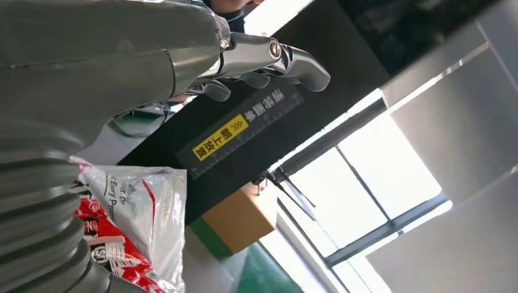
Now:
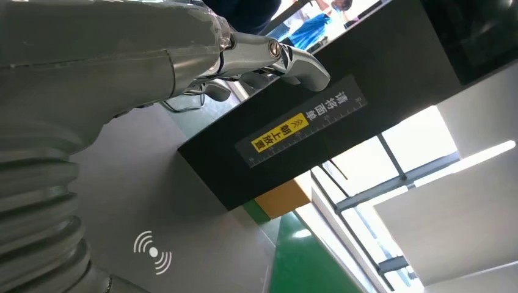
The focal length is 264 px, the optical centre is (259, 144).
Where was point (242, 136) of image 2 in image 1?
[183, 143]
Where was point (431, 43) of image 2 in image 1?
[353, 36]
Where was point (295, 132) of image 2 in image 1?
[236, 135]
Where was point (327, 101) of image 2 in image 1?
[264, 100]
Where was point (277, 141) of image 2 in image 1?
[219, 147]
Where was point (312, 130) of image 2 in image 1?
[253, 132]
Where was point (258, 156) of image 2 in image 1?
[200, 165]
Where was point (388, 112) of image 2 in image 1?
[325, 107]
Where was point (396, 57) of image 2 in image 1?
[323, 52]
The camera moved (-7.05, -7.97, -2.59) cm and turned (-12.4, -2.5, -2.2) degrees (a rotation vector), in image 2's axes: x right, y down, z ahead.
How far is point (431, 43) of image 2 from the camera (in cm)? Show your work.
Match in image 1: (353, 36)
Lens distortion: small
With the camera's turn undone = (353, 36) rotated by (12.4, 2.5, 2.2) degrees = (385, -37)
Disparity in y = -37 - 43 = -80 px
Pixels from centre = -37 - 144 = -181 px
Depth = (focal length × move down - pixels from centre × move ahead) / disparity = (264 × (-7.97) - (-181) × (-2.59)) / (-80) = (-2104.08 - 468.79) / (-80) = -2572.87 / (-80) = 32.2 cm
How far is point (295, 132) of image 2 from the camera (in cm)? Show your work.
Match in image 1: (236, 135)
Lens distortion: small
With the camera's turn undone = (236, 135) rotated by (12.4, 2.5, 2.2) degrees = (249, 76)
Disparity in y = 76 - 132 = -56 px
Pixels from centre = 76 - 144 = -68 px
Depth = (focal length × move down - pixels from centre × move ahead) / disparity = (264 × (-7.97) - (-68) × (-2.59)) / (-56) = (-2104.08 - 176.12) / (-56) = -2280.2 / (-56) = 40.7 cm
